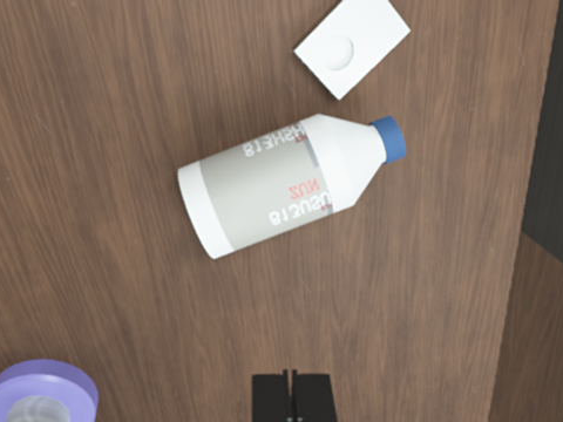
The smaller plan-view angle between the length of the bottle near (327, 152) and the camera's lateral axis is 18 degrees.
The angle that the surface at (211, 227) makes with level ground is 5 degrees.
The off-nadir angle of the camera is 29 degrees.
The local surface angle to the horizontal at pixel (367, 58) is 0 degrees.
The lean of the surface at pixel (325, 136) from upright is 35 degrees.
